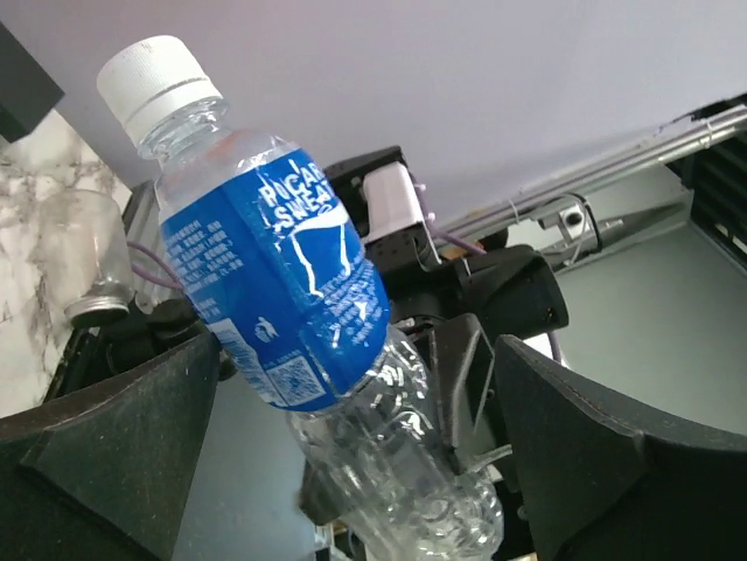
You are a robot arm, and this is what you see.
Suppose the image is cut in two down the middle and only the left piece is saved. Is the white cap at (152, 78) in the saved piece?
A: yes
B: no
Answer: A
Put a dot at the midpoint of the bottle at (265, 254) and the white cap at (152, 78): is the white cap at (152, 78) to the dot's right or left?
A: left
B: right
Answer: A
